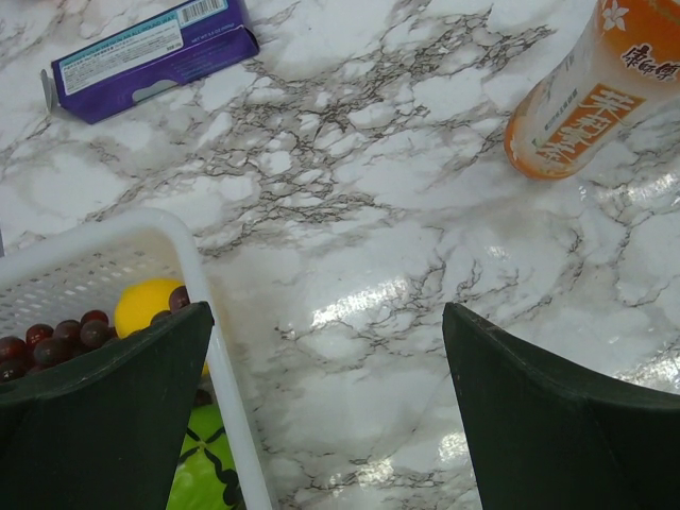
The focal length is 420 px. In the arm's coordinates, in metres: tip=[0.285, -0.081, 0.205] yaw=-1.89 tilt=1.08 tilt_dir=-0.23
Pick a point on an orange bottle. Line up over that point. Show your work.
Orange bottle: at (619, 73)
Spot straight below the gripper: (377, 330)
Error right in the picture ≈ 0.127 m
Error up in the picture ≈ 0.107 m
Picture right, in the arm's axes = (cos(yaw), sin(yaw)) = (cos(-1.89), sin(-1.89)) = (-0.314, -0.949)
Picture up, in the arm's axes = (-sin(yaw), cos(yaw)) = (0.949, -0.314)
Move = error right × picture right + error up × picture up = 0.127 × (-0.314, -0.949) + 0.107 × (0.949, -0.314) = (0.062, -0.154) m
Goal = tip + move = (0.285, -0.081) + (0.062, -0.154) = (0.347, -0.235) m
Length of the move = √(0.062² + (-0.154)²) = 0.166 m
Lined up already (within 0.02 m)? 0.166 ≥ 0.02, so no
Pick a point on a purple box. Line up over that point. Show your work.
Purple box: at (197, 37)
Spot straight below the gripper: (377, 330)
Error right in the picture ≈ -0.146 m
Error up in the picture ≈ 0.252 m
Picture right, in the arm's axes = (cos(yaw), sin(yaw)) = (cos(-1.89), sin(-1.89)) = (-0.314, -0.949)
Picture up, in the arm's axes = (-sin(yaw), cos(yaw)) = (0.949, -0.314)
Move = error right × picture right + error up × picture up = -0.146 × (-0.314, -0.949) + 0.252 × (0.949, -0.314) = (0.285, 0.059) m
Goal = tip + move = (0.285, -0.081) + (0.285, 0.059) = (0.570, -0.022) m
Length of the move = √(0.285² + 0.059²) = 0.291 m
Lined up already (within 0.02 m)? 0.291 ≥ 0.02, so no
